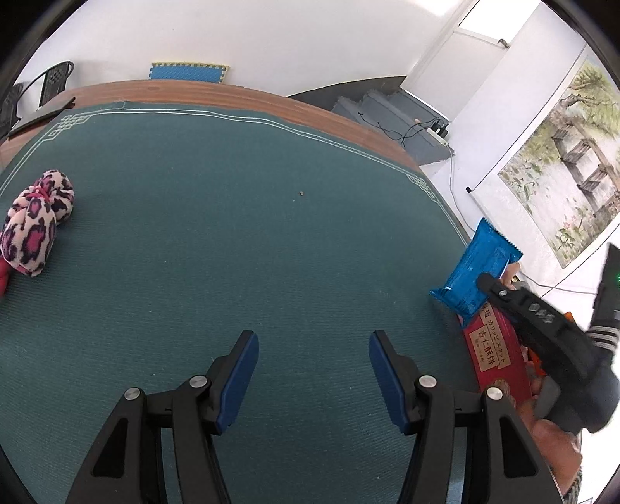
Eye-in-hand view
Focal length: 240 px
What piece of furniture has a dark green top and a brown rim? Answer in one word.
Table

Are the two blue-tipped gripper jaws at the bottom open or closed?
Open

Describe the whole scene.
A dark green surface with a brown rim fills most of the view, with a leopard-print item at the left edge and black gripper jaws in front. On the right, a hand is near a shiny blue wrapper and a red box with gold labelling, beside another black gripper. Behind are white walls, a landscape picture, black chairs and some grey steps with cables on them.

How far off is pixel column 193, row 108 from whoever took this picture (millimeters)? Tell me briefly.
Depth: 259 mm.

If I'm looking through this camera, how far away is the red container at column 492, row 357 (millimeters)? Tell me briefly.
Approximately 188 mm.

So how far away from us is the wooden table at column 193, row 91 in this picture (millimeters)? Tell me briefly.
Looks like 301 mm.

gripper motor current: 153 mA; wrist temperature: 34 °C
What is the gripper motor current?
The gripper motor current is 153 mA.

